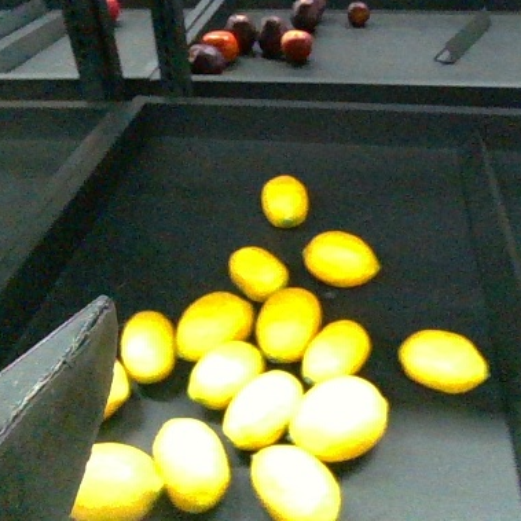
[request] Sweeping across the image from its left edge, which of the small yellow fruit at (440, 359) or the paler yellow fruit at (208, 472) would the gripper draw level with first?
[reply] the paler yellow fruit
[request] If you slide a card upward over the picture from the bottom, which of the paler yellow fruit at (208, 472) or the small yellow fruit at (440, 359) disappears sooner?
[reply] the paler yellow fruit
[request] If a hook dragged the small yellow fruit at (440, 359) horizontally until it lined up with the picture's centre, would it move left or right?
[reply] left
